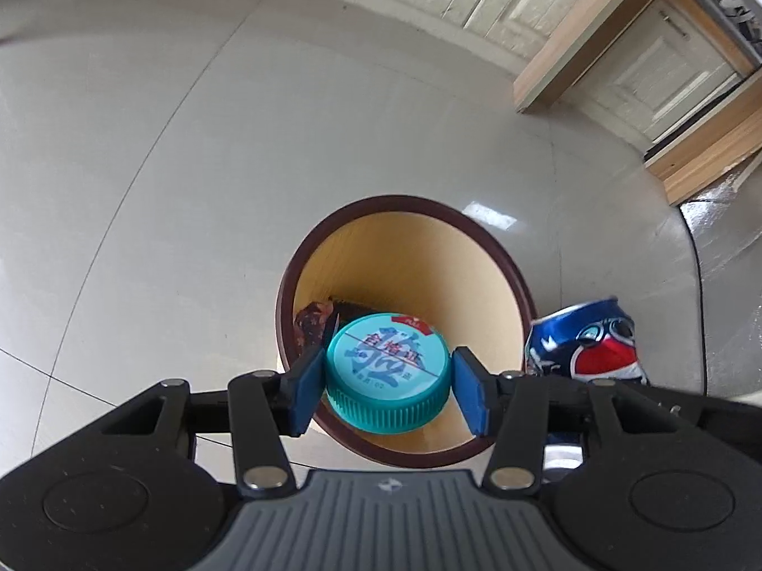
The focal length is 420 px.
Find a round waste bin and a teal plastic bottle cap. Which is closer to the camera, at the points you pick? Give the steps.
Round waste bin: at (300, 265), depth ~ 34.3 cm
Teal plastic bottle cap: at (388, 375), depth ~ 13.1 cm
Depths: 13.1 < 34.3
Answer: teal plastic bottle cap
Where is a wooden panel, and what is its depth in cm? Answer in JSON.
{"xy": [607, 1], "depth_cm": 64.3}
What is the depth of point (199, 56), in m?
0.69
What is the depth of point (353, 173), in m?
0.70
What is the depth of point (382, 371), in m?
0.13
